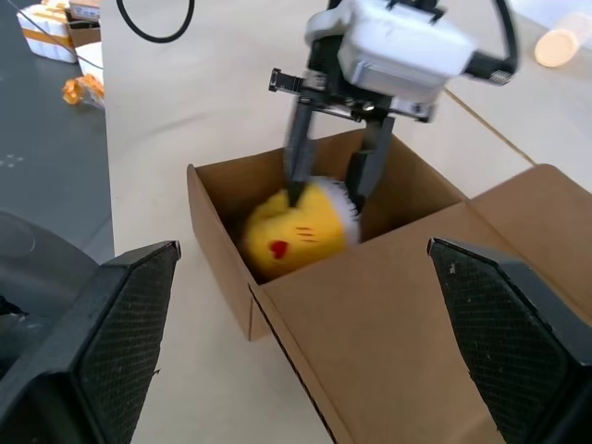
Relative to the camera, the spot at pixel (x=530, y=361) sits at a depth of 6.2 centimetres.
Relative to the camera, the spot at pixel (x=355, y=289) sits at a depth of 16.6 centimetres.
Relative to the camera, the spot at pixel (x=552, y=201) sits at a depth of 20.7 centimetres.
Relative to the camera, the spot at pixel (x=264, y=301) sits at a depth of 16.0 centimetres.
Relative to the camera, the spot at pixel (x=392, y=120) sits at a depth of 20.2 centimetres.
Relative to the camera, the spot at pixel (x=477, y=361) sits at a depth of 7.9 centimetres.
